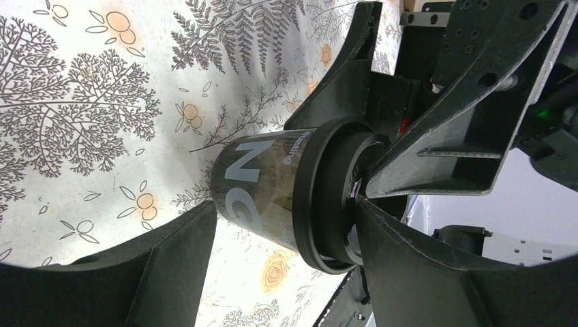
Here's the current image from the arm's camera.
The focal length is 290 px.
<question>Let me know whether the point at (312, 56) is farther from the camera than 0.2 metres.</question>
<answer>Yes.</answer>
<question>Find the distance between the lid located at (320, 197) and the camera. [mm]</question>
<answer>136</answer>
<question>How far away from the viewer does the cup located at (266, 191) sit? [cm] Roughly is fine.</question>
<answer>15</answer>
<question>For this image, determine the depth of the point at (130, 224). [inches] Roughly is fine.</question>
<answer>6</answer>
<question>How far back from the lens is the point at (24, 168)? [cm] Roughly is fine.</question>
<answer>13</answer>
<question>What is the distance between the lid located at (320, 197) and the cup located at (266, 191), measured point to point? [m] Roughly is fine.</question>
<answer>0.03</answer>
